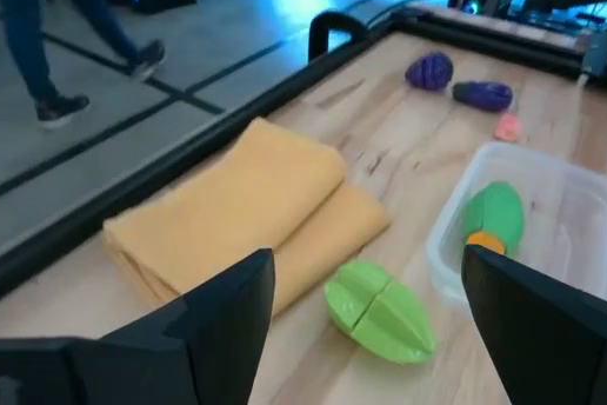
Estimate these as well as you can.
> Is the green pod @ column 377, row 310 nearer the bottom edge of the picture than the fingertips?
yes
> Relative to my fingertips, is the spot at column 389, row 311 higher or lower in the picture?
lower
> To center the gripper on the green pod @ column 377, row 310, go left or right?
right
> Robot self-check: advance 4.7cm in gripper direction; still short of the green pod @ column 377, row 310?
yes
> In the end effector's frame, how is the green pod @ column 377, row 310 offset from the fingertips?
right 1.7cm; down 9.2cm; forward 10.3cm
